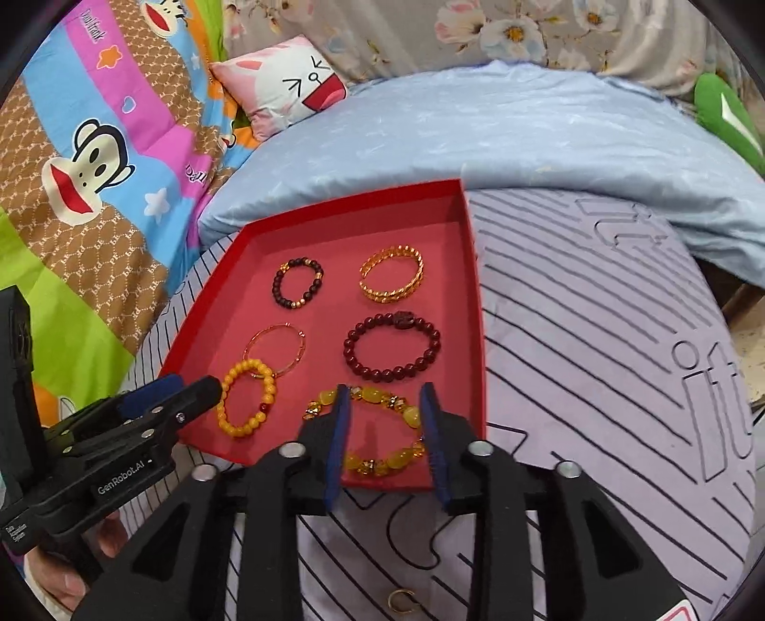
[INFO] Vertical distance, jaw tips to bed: 4.8cm.
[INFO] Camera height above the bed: 16.8cm.
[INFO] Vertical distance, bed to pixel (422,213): 1.5cm.
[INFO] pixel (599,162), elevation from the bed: 2.8cm.
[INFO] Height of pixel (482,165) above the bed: 2.4cm.
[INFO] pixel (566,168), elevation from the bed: 2.2cm.
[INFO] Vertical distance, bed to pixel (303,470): 9.5cm.
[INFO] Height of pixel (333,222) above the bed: 2.3cm.
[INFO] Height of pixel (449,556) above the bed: 0.0cm.
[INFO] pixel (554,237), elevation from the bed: 0.0cm.
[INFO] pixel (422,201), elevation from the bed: 2.8cm.
